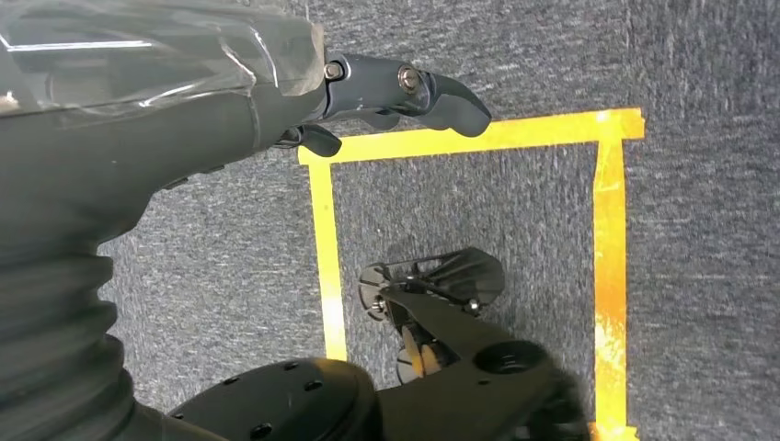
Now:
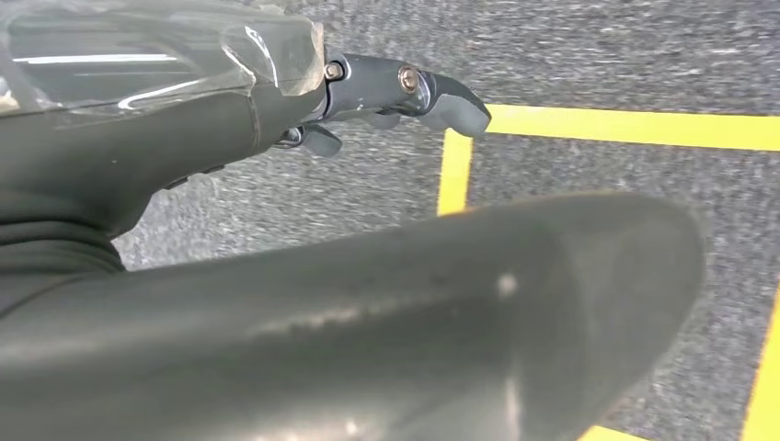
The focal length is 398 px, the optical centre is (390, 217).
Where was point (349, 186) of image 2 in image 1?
hidden
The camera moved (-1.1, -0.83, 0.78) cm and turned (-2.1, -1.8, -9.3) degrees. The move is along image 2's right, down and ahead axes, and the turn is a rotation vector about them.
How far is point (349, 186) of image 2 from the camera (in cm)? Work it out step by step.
Match in image 1: hidden, so can't triangulate
Depth by eye: about 50.3 cm
